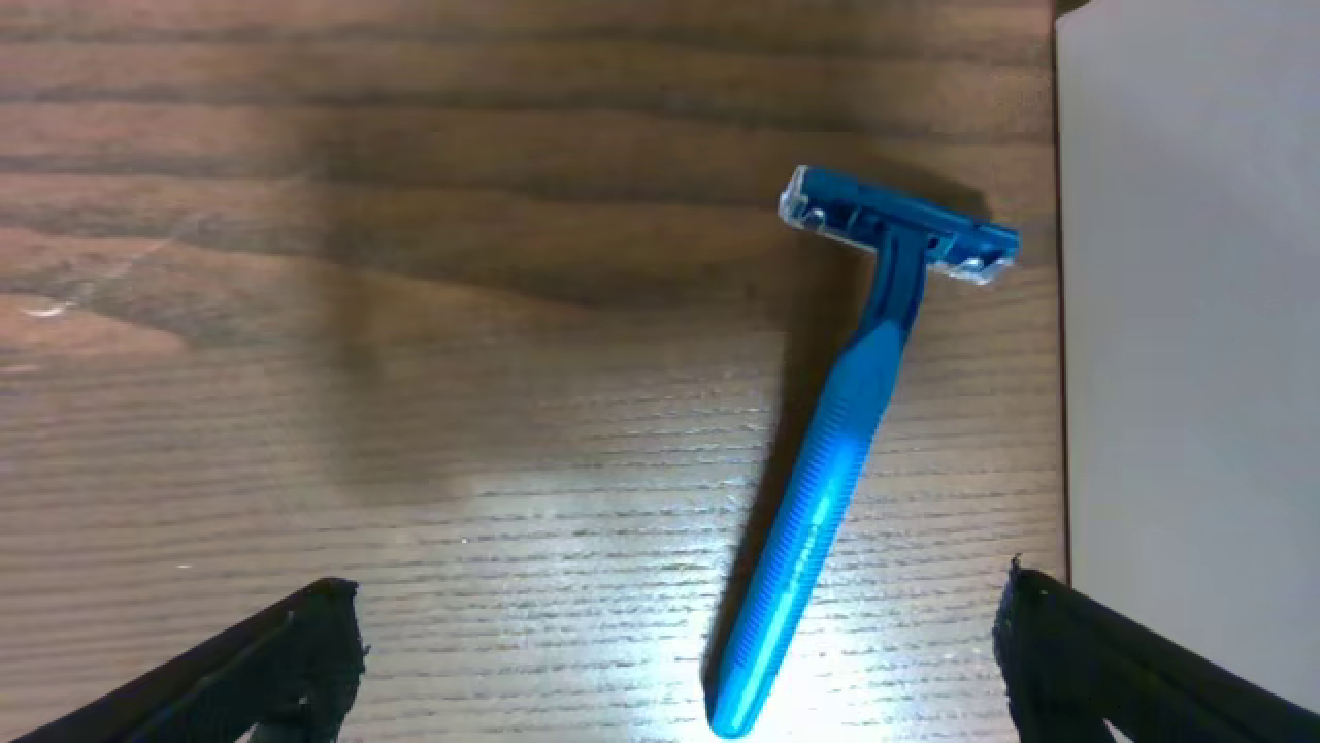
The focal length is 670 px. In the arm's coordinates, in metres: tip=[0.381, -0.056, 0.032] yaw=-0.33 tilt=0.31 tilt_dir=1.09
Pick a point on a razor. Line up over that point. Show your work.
Razor: pixel (918, 236)
Going straight down, the gripper lands at: (651, 506)
Gap right in the image ≈ 0.047 m
Gap up in the image ≈ 0.054 m
Image right, in the arm's axes = (cos(yaw), sin(yaw)) = (cos(-0.33), sin(-0.33)) = (0.946, -0.324)
Image up, in the arm's axes = (-sin(yaw), cos(yaw)) = (0.324, 0.946)
Move = gap right * image right + gap up * image up = 0.047 * (0.946, -0.324) + 0.054 * (0.324, 0.946) = (0.062, 0.036) m
New position = tip + move = (0.381, -0.056) + (0.062, 0.036) = (0.443, -0.020) m
Distance to move = sqrt(0.062^2 + 0.036^2) = 0.072 m
Lined up before the move (within 0.02 m)? 0.072 >= 0.02, so no
